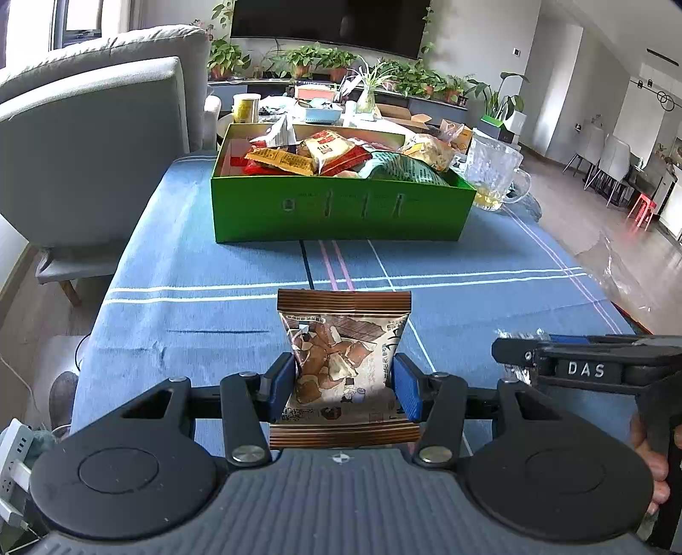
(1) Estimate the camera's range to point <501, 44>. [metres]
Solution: 2.296 m
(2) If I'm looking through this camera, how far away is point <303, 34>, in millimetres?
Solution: 1898 mm
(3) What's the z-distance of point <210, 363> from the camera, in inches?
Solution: 7.7 in
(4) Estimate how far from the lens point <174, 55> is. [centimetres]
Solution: 41.0 cm
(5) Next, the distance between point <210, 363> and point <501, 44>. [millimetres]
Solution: 3742 mm
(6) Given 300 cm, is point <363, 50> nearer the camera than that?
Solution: yes
